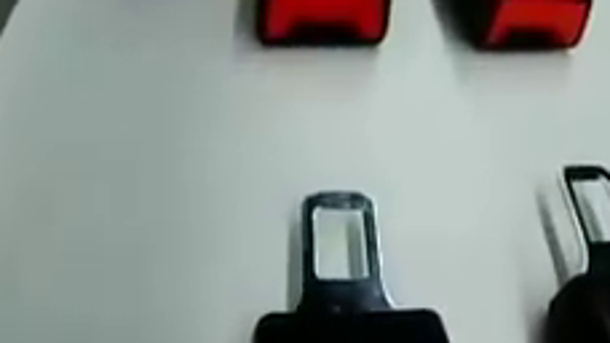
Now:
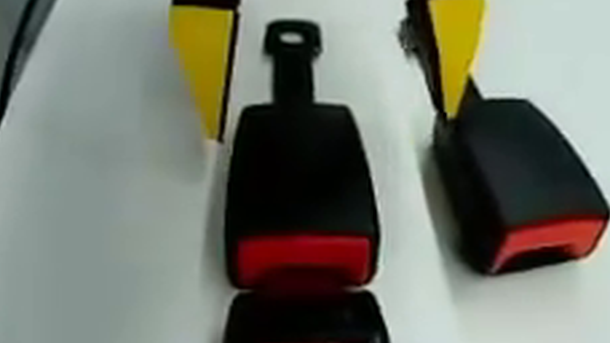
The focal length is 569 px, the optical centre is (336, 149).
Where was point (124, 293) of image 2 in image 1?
[160, 51]
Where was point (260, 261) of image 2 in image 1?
[285, 10]
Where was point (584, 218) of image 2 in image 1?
out of view
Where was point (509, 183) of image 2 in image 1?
out of view
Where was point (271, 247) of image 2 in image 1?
out of view
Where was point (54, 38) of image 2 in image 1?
out of view
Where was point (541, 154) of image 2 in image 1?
out of view
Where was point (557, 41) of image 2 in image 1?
out of view
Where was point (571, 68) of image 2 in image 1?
out of view
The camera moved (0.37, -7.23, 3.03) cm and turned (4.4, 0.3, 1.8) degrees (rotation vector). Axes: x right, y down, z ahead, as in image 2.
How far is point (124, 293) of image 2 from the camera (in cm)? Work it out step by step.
Same point in image 1: (160, 51)
Lens distortion: too large to triangulate
Depth ≈ 19.1 cm
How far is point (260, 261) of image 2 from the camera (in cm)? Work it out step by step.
Same point in image 1: (285, 10)
Lens distortion: small
With the camera's turn undone = (285, 10) rotated by (-4.4, -0.3, -1.8) degrees = (279, 57)
Disparity in y = 57 − 261 = -204 px
Pixels from centre = 57 − 149 = -92 px
Depth = (focal length × move down − pixels from centre × move ahead) ÷ disparity = (569 × (-7.23) − (-92) × 3.03) ÷ (-204) = (-4113.87 − (-278.76)) ÷ (-204) = -3835.11 ÷ (-204) = 18.8 cm
